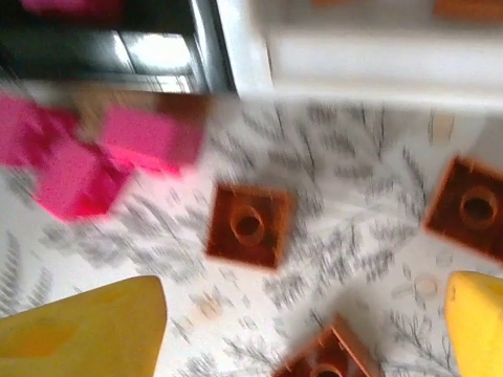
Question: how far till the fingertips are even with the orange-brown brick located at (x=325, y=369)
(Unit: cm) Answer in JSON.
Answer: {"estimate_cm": 3.2}

